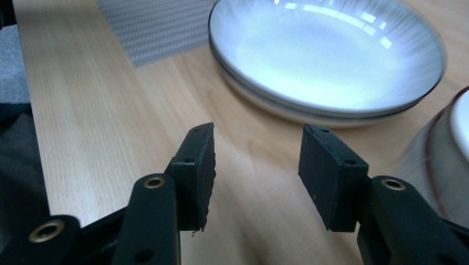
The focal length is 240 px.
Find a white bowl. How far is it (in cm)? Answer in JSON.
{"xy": [336, 62], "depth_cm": 21.6}
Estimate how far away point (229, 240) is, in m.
0.133
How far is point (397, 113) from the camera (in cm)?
14.8
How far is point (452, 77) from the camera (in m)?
0.224
